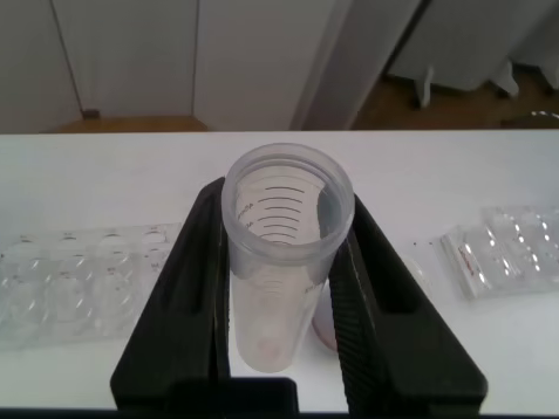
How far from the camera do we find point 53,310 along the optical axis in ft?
0.954

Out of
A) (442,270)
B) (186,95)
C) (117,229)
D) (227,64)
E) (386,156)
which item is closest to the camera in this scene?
(117,229)

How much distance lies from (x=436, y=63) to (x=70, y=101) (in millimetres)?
1462

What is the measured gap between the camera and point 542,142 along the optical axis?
0.643 m

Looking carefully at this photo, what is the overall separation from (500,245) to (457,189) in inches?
3.59

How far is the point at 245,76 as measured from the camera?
1150 millimetres

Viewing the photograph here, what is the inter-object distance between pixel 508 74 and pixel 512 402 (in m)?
1.836

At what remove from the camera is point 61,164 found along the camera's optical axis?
0.417 meters

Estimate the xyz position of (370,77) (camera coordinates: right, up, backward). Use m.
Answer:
(0.288, 0.422, -1.244)

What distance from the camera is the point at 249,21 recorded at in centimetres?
100.0

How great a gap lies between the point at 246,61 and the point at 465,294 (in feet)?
2.933

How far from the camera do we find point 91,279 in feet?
1.000

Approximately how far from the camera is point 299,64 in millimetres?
1027

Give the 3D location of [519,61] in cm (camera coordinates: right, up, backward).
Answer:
(118.3, 73.7, -200.3)

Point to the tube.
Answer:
(283, 252)

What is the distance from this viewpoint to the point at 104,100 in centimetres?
124.8

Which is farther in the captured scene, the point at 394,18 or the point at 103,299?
the point at 394,18

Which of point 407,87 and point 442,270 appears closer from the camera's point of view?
point 442,270
